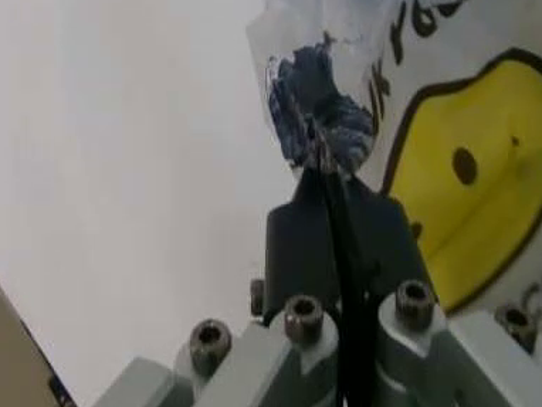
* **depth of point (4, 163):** 64.0 cm.
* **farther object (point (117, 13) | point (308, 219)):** Point (117, 13).
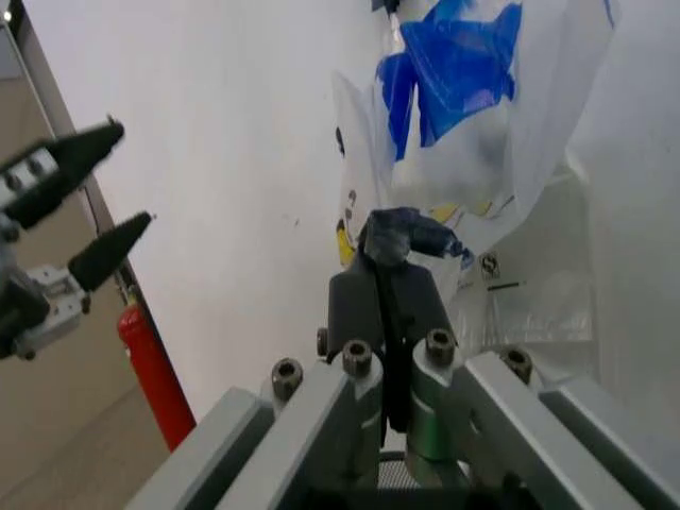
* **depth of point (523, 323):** 36.1 cm.
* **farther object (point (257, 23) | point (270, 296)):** Point (270, 296).
